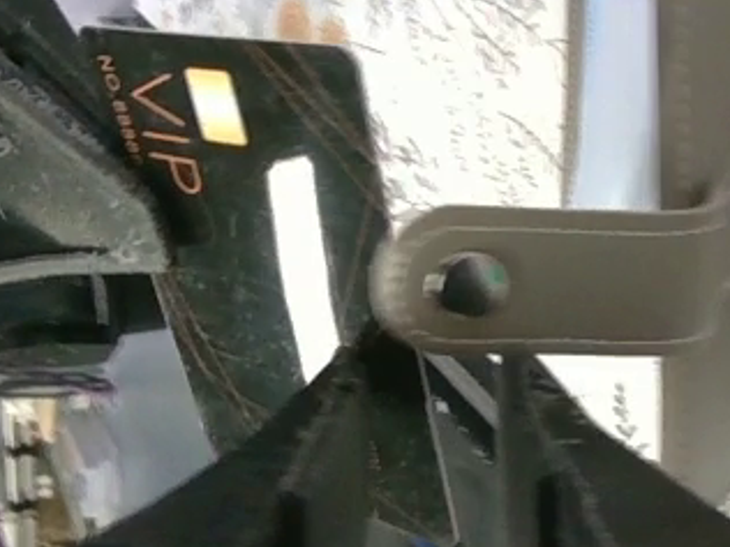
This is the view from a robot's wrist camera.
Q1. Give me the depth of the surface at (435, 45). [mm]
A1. Looks like 344 mm.

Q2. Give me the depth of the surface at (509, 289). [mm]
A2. Looks like 129 mm.

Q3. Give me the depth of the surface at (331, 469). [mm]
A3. Looks like 105 mm.

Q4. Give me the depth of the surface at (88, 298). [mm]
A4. Looks like 465 mm.

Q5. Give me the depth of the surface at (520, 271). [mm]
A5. Looks like 129 mm.

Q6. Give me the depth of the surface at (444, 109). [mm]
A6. Looks like 343 mm.

